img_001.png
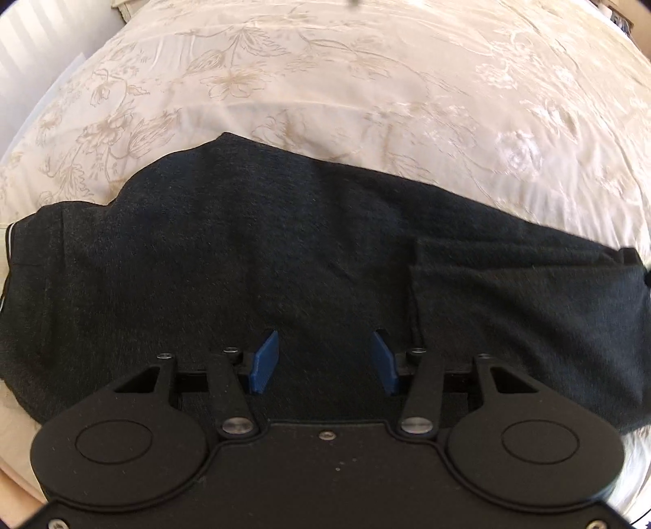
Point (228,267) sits 0.190m from the camera.
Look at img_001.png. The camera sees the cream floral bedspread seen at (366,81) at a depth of 0.253m.
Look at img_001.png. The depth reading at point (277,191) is 0.205m.
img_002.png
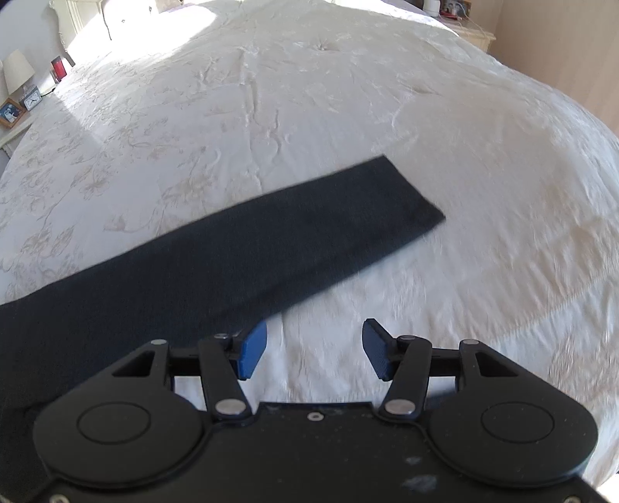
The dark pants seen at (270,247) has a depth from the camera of 0.345m.
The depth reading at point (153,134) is 0.470m.
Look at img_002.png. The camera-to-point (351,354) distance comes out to 0.286m.
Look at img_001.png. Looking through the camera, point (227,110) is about 0.237m away.
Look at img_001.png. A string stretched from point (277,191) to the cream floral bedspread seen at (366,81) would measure 0.153m.
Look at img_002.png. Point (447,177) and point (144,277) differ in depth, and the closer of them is point (144,277).
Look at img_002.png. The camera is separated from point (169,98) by 0.542m.
